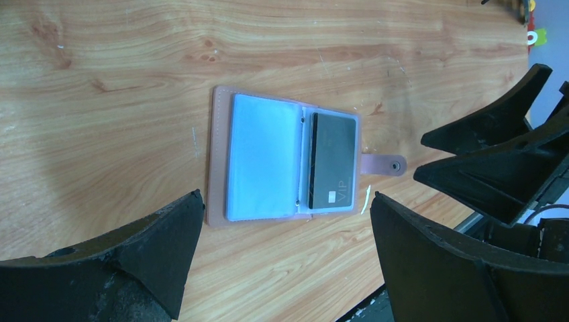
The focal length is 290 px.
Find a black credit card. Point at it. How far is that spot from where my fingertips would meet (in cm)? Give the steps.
Where the fingertips would meet: at (287, 197), depth ≈ 14.9 cm
Black credit card: at (333, 140), depth ≈ 27.1 cm
Ahead = object depth - fingertip depth = 27.1 - 14.9 = 12.2 cm
Right of the fingertips ≈ 4.2 cm
Down from the fingertips ≈ -3.9 cm
Total distance = √(ahead² + right² + down²) = √(12.2² + 4.2² + (-3.9)²) = 13.5 cm
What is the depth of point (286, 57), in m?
0.250
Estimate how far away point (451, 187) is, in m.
0.241
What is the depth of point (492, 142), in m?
0.288
